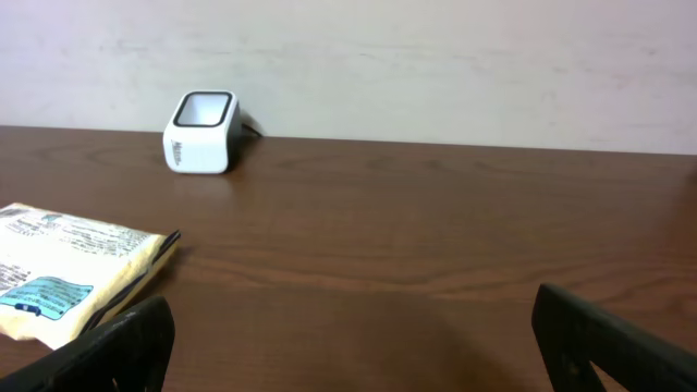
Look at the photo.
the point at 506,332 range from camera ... 27.8 cm
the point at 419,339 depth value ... 27.3 cm
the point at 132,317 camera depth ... 8.0 cm
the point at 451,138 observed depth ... 58.0 cm
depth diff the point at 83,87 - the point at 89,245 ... 28.1 cm
